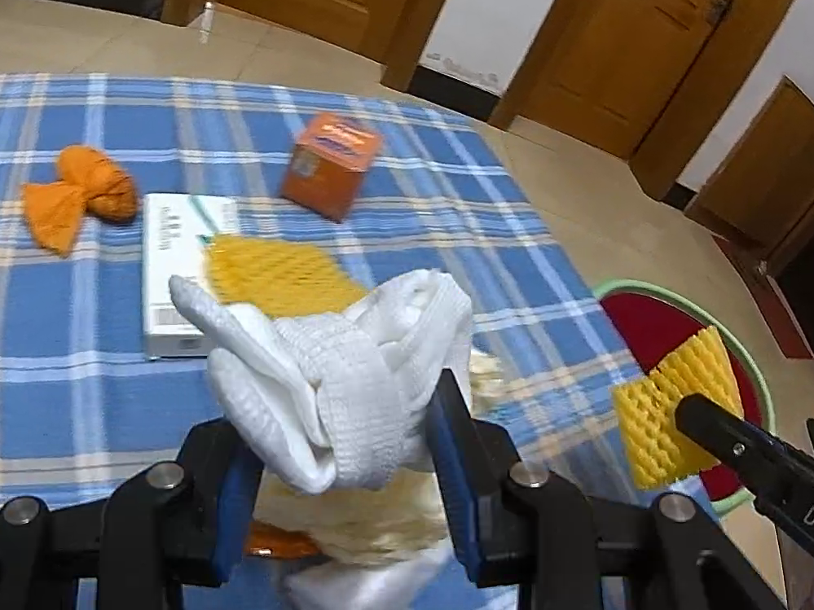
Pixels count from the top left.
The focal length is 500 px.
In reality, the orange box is 44 mm wide.
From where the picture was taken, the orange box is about 290 mm away.
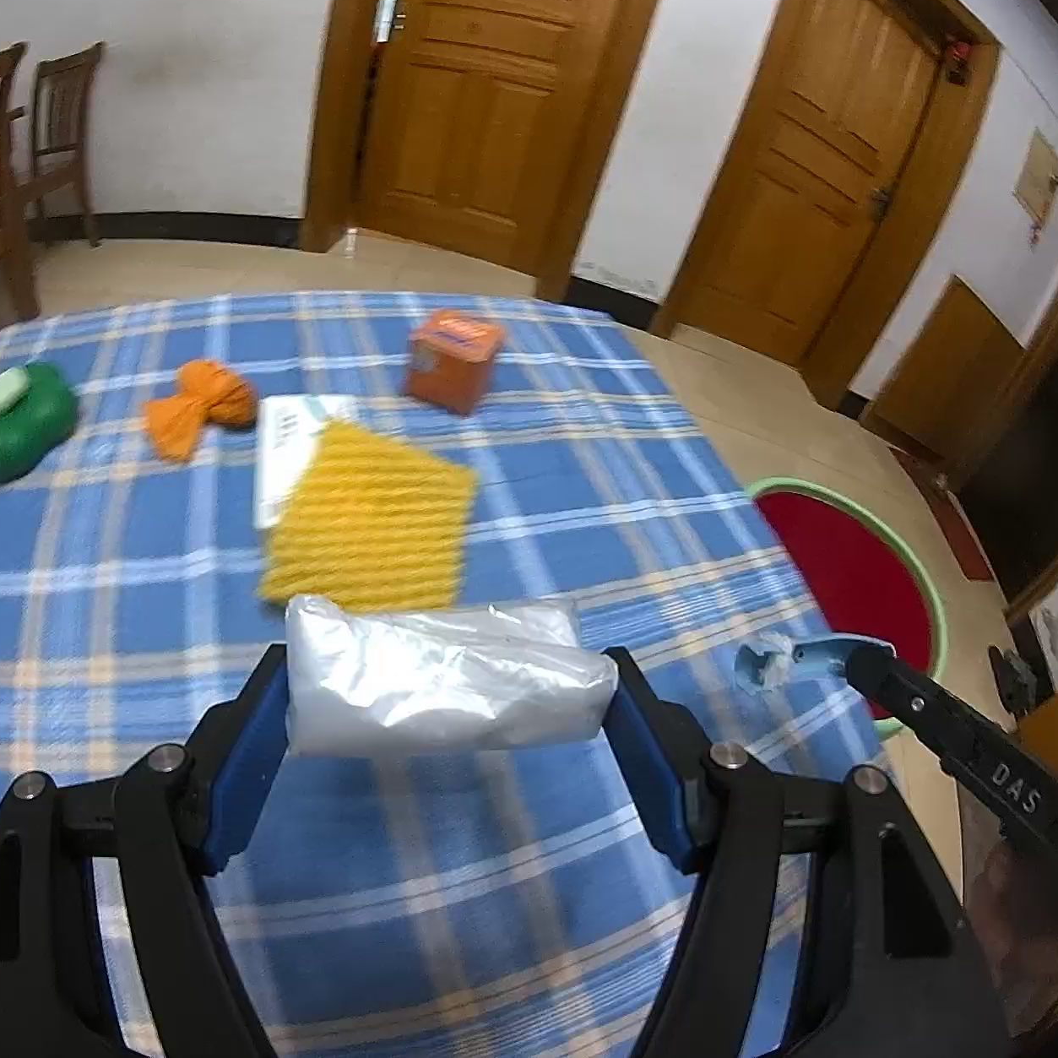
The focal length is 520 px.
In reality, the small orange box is 49 mm wide.
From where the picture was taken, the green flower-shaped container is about 215 mm away.
